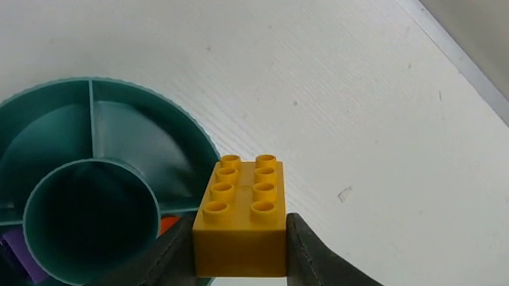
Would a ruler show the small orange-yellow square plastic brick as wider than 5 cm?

nope

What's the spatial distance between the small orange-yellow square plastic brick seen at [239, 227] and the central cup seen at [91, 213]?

approximately 17.7 cm

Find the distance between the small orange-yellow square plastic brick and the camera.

approximately 13.4 cm

